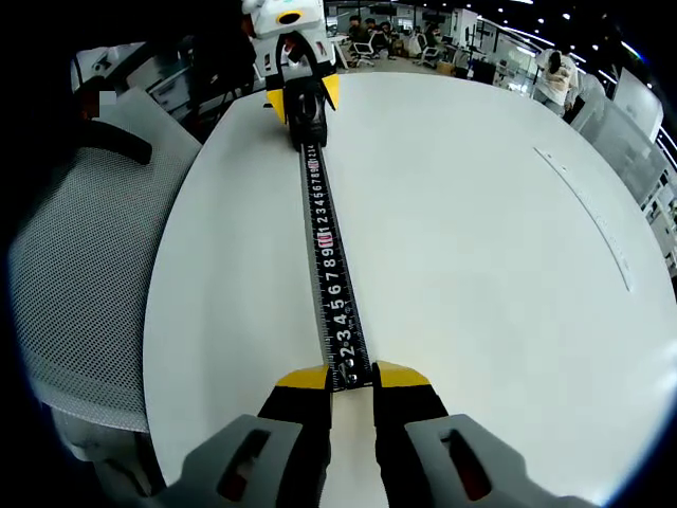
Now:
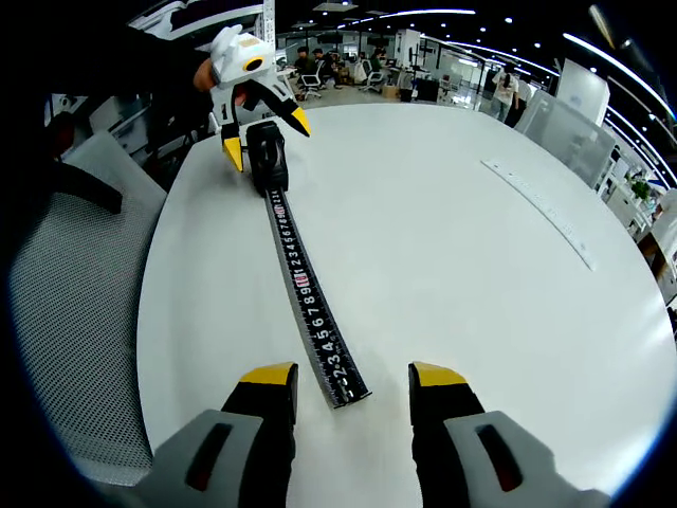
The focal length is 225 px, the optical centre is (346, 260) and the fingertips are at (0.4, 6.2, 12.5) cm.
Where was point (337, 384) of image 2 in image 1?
[341, 365]
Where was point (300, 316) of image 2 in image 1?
[316, 281]
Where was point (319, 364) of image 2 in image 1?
[327, 338]
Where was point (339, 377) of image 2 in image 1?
[345, 356]
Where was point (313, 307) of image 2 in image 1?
[332, 272]
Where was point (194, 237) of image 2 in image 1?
[222, 187]
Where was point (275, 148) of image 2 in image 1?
[314, 102]
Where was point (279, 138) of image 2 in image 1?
[320, 92]
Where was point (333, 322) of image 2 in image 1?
[351, 292]
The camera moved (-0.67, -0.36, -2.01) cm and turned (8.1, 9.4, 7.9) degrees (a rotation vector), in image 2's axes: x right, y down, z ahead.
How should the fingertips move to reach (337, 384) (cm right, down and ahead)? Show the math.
Match in image 1: (341, 365)
Lens distortion: too large to triangulate
Estimated depth ≈ 12.7 cm
Right of the camera ≈ -0.6 cm
Down from the camera ≈ 7.9 cm
Offset = (right, down, depth) − fingertips = (-0.6, 7.9, 12.7) − (0.4, 6.2, 12.5) = (-1.0, 1.7, 0.2) cm
Would the fingertips close on that exact spot? maybe
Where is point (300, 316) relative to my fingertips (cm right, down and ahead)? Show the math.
Match in image 1: (316, 281)
Lens distortion: small
Without the rotation = (316, 281) rotated by (-8.1, -9.4, -7.9) degrees = (282, 322)
Disparity in x = 282 − 300 = -18 px
Pixels from centre = 282 − 346 = -64 px
Depth = (focal length × move right − pixels from centre × move ahead) / disparity = (225 × (-0.67) − (-64) × (-2.01)) / (-18) = (-150.75 − 128.64) / (-18) = -279.39 / (-18) = 15.5 cm
Right of the camera ≈ -3.3 cm
Down from the camera ≈ 4.1 cm
Offset = (right, down, depth) − fingertips = (-3.3, 4.1, 15.5) − (0.4, 6.2, 12.5) = (-3.7, -2.1, 3.0) cm
Would the fingertips close on that exact spot? no
